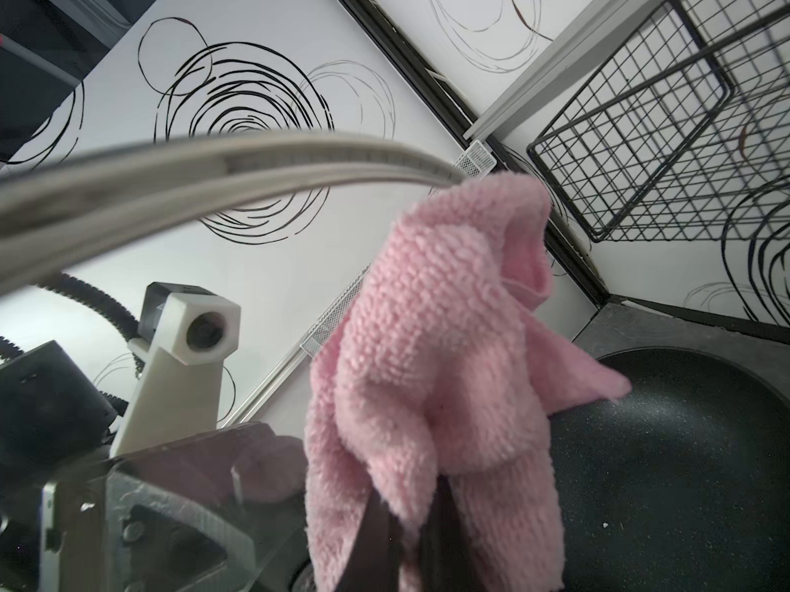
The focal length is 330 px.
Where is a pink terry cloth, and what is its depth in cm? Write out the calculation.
Location: (417, 350)
Edge pixels: (467, 182), (467, 535)
Size in pixels = 535 - 182 = 353 px
Real size ≈ 7.5 cm
Depth = focal length · real size / size in pixels = 330 · 7.5 / 353 = 7.0 cm
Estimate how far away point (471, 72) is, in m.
0.545
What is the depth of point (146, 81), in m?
0.575
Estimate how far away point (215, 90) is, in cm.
59.3
